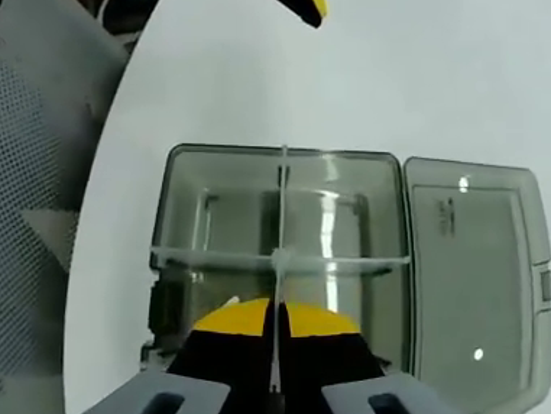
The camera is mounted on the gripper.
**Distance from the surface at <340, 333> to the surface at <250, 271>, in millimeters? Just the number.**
90

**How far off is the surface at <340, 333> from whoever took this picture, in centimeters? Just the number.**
9.0

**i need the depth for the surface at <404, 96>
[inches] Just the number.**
8.4

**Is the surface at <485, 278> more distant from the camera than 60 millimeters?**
yep

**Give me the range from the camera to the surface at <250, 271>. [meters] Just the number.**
0.173

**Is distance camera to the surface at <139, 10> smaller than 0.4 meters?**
nope

